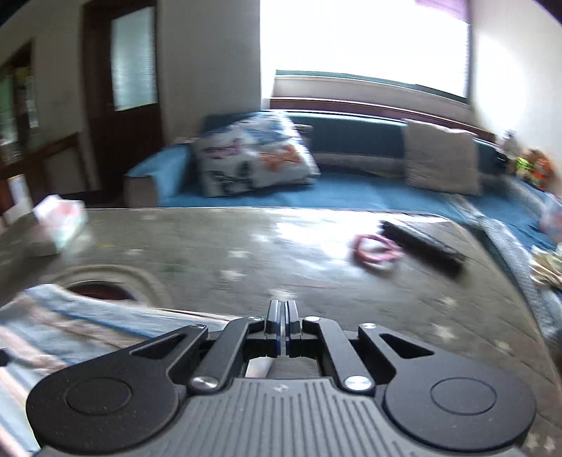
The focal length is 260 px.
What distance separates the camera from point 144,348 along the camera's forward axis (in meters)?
0.068

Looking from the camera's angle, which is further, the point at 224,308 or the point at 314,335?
the point at 224,308

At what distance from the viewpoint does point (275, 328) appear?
0.319 feet

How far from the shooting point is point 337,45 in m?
1.886

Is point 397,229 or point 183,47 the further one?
point 183,47

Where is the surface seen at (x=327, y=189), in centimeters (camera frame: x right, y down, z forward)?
(25.3, -29.0, 137.3)

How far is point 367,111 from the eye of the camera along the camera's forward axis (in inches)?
70.03

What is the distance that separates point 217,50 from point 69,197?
6.930 feet

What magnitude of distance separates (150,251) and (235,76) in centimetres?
167.2

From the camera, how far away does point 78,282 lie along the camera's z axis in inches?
11.94

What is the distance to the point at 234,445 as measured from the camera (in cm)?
3.5

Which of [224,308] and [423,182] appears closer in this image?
[224,308]

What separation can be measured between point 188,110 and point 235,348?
200.9cm

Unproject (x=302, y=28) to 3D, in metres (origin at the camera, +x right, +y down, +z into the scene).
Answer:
(0.203, -2.006, 1.819)

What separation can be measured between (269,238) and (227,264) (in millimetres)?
80

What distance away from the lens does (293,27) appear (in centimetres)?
182.4

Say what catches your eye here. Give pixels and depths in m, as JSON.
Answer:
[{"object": "cloth", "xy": [70, 323], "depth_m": 0.236}, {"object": "dark flat bar", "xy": [422, 243], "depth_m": 0.349}]

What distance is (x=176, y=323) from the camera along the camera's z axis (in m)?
0.250
